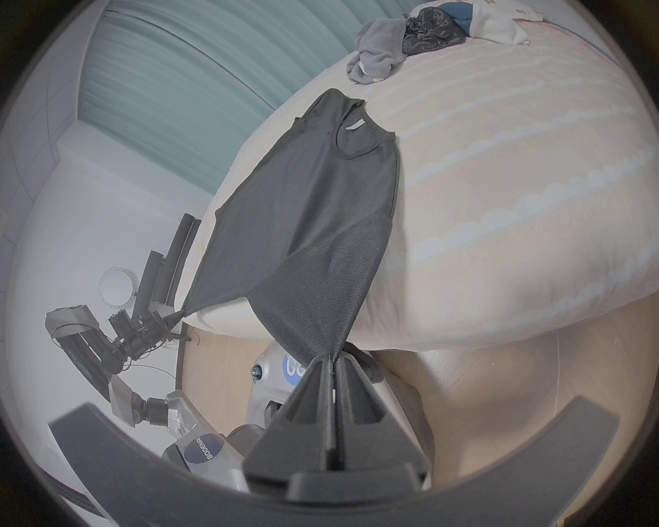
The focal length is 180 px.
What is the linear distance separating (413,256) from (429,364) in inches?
17.15

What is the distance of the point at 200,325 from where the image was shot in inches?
18.41

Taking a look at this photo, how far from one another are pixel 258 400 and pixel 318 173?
57.9cm

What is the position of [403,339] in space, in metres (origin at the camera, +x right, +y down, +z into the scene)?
(0.063, 0.064, 0.139)

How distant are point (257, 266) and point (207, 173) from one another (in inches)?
99.92

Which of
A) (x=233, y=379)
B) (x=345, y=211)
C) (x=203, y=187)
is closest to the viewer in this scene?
(x=345, y=211)

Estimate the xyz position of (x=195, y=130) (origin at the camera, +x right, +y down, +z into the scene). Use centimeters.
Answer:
(-142.5, -141.8, 131.9)

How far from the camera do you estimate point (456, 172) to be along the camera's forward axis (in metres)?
0.126

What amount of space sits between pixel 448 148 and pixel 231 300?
1.215ft

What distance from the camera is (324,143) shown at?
26.9 cm

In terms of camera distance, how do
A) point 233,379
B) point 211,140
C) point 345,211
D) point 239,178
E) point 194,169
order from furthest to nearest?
1. point 194,169
2. point 211,140
3. point 233,379
4. point 239,178
5. point 345,211

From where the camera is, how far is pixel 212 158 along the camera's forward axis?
67.03 inches

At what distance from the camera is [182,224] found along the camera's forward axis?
6.056ft

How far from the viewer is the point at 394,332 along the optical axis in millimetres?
140

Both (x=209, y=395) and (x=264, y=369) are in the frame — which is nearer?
(x=264, y=369)

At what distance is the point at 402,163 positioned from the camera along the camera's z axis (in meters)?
0.169

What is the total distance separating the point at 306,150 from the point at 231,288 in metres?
0.296

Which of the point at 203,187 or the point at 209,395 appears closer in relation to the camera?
the point at 209,395

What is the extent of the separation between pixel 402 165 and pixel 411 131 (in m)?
0.064

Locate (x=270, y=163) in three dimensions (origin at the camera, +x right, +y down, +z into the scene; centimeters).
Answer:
(-14.8, -25.6, 40.2)

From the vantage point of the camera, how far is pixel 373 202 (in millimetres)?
159

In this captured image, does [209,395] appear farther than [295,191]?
Yes

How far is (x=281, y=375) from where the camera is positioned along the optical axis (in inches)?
14.81
